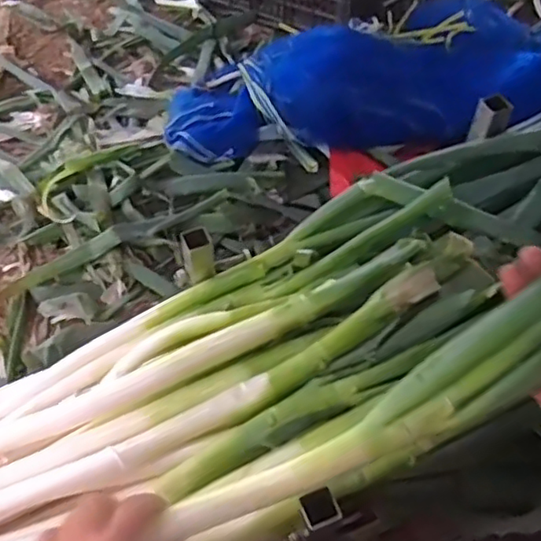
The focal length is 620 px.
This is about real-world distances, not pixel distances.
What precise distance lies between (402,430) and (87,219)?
81.2 cm

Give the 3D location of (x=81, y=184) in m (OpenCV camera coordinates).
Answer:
(-0.357, -0.162, 1.164)

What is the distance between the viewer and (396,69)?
1.401 meters

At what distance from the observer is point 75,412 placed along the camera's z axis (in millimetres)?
596

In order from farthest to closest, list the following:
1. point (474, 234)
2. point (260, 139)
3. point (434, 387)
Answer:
point (260, 139) → point (474, 234) → point (434, 387)

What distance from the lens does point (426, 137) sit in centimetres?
141.2

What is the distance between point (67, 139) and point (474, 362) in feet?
3.606

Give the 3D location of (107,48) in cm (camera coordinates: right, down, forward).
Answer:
(-40.7, -55.3, 154.2)

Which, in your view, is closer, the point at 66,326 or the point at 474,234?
the point at 474,234

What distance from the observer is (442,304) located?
52.8 centimetres

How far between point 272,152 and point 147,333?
0.733 meters

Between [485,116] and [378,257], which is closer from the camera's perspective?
[378,257]

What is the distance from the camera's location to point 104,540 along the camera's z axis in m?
0.407

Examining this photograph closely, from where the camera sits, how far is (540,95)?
4.551 feet

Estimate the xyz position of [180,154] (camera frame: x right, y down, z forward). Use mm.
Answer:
(-177, -227, 1216)

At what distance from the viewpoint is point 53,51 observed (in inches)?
60.11

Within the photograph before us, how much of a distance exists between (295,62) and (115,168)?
0.435 m

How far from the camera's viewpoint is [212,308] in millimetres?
624

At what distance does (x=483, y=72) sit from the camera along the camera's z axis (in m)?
1.446

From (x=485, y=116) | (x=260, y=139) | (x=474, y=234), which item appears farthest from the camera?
(x=260, y=139)

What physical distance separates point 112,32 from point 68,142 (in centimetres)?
46.6

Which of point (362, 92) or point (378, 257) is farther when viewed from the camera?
point (362, 92)

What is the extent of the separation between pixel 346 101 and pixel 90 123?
55.4 centimetres
